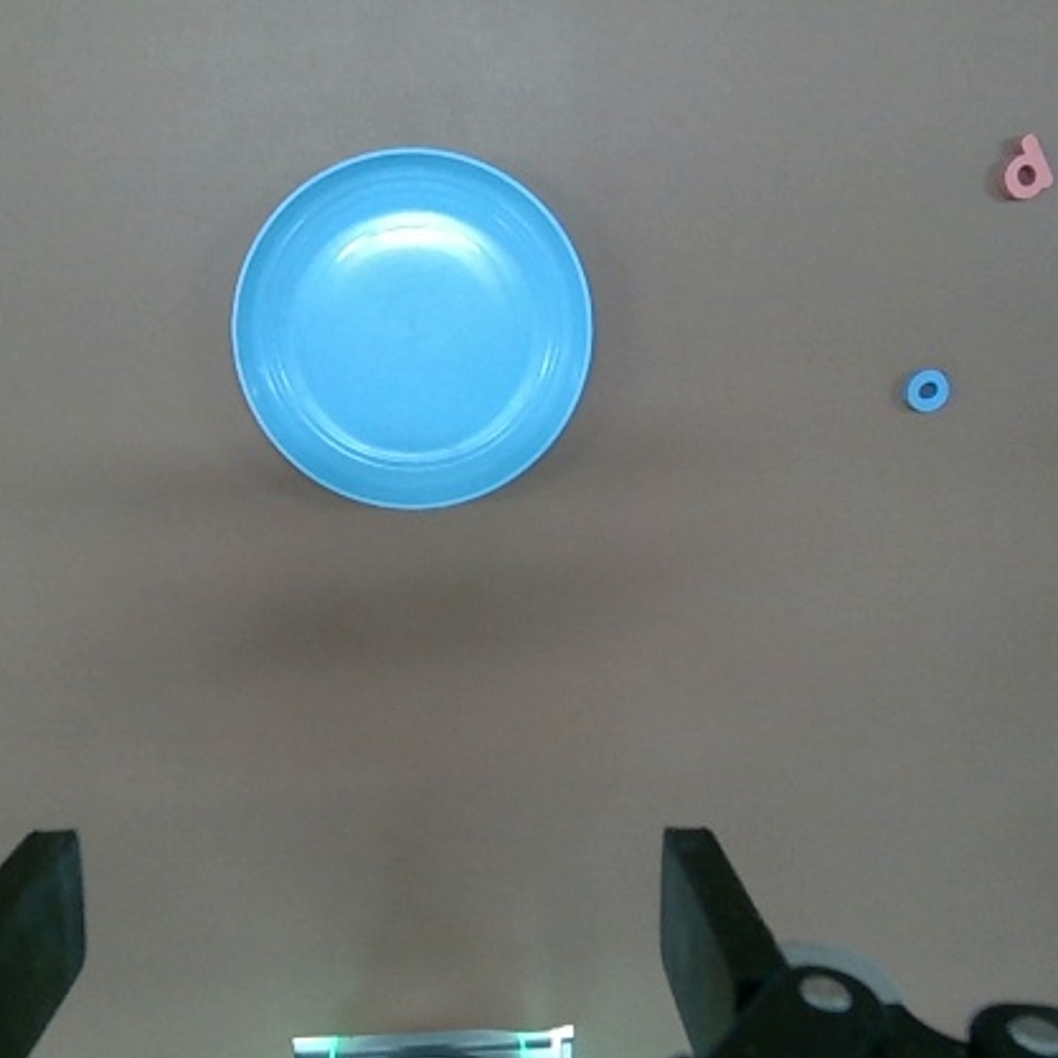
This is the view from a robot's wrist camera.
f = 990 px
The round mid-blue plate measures 0.195 m across.
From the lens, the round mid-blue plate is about 0.553 m away.
